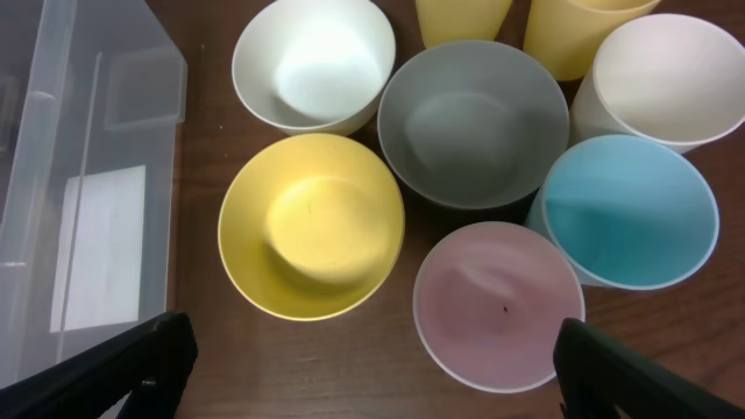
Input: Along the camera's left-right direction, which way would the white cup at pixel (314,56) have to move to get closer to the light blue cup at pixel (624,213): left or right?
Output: Right
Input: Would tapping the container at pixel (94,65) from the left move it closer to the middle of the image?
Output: Yes
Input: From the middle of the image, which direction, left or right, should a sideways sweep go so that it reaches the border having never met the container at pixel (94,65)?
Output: Right
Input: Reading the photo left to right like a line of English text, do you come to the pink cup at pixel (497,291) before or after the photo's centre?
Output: After
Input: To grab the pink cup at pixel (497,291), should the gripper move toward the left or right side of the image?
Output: Right
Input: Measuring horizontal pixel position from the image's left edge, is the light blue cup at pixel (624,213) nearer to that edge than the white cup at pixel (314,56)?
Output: No
